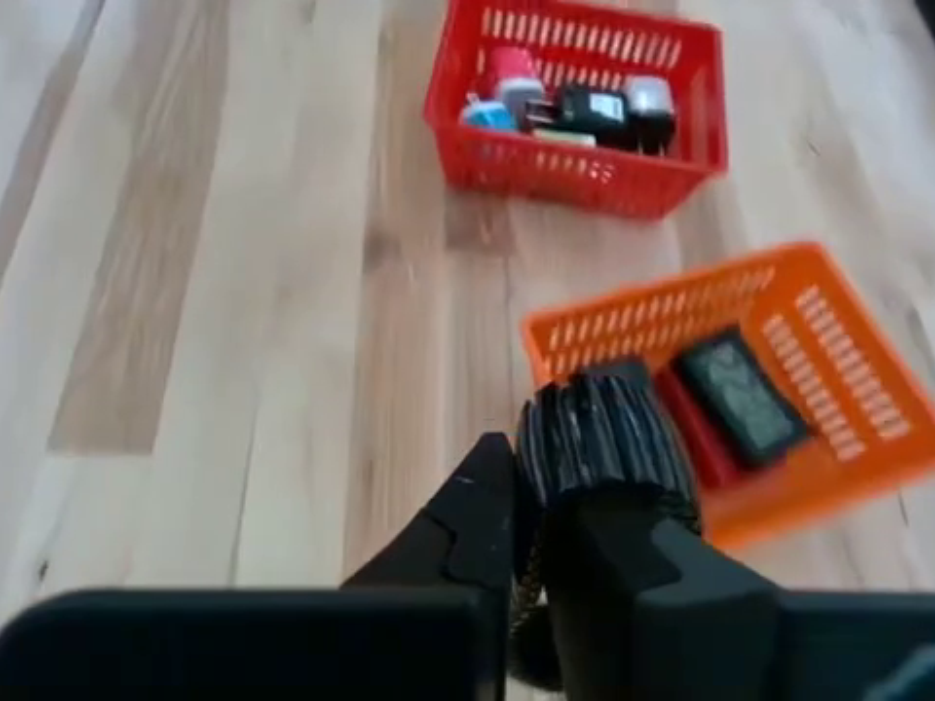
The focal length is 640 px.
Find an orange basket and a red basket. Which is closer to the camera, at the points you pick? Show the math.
Orange basket: pixel (778, 291), depth ≈ 30.9 cm
Red basket: pixel (595, 45), depth ≈ 37.2 cm
Compare the depths: 30.9 < 37.2
Answer: orange basket
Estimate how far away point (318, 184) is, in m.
0.357
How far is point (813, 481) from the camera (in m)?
0.294
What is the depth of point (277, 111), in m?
0.378
